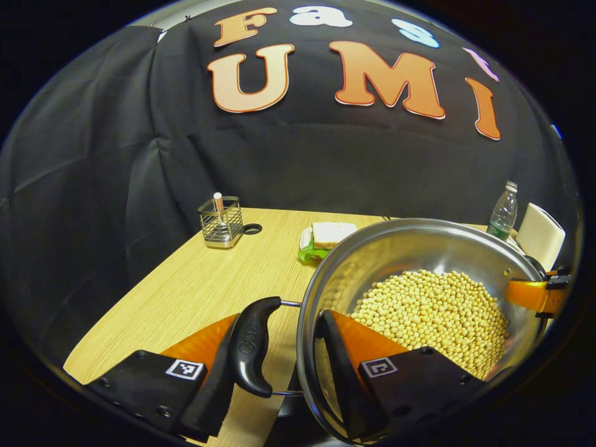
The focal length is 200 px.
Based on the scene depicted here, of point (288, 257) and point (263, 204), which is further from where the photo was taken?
point (263, 204)

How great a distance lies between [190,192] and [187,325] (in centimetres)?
57.3

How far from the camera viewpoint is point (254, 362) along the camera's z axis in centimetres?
7.6

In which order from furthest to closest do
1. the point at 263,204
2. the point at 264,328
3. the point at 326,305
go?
the point at 263,204 → the point at 326,305 → the point at 264,328

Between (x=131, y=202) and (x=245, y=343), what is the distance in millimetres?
686

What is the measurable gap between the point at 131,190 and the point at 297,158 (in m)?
0.58

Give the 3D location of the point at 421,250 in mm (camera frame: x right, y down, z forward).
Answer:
(157, 38, 214)

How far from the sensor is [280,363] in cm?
19.1

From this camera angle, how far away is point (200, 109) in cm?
52.2

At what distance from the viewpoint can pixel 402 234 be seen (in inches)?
8.00

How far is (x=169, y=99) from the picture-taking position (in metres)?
0.46

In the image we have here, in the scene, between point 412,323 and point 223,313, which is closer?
point 412,323

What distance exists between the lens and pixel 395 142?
520 millimetres

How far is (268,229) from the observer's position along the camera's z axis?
521mm

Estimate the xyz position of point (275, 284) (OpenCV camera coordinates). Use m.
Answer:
(-0.038, 0.121, 0.328)

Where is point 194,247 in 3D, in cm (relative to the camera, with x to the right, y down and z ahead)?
(-24.6, 6.5, 42.6)

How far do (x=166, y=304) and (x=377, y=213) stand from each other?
664mm

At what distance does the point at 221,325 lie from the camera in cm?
10.7

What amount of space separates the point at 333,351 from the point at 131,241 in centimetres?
72.4

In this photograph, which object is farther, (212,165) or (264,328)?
(212,165)

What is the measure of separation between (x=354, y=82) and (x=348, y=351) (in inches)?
25.67

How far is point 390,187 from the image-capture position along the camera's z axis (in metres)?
0.59

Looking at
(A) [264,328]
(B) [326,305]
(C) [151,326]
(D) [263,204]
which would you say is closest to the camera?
(A) [264,328]
